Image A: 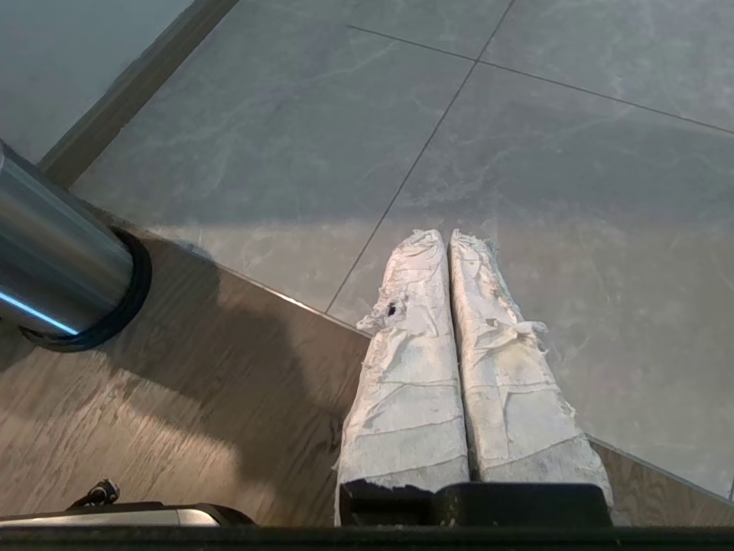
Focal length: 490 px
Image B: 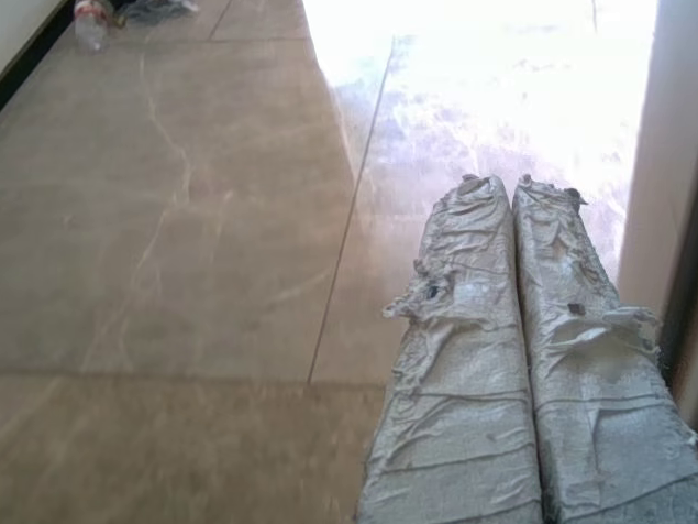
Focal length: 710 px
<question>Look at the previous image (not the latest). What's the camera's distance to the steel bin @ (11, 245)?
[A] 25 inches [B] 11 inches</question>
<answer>A</answer>
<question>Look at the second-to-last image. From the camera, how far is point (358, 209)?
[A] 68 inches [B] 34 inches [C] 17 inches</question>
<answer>B</answer>
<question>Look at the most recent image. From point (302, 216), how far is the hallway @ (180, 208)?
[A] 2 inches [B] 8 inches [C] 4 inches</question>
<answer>B</answer>
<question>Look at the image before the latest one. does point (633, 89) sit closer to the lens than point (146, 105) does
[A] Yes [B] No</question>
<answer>A</answer>
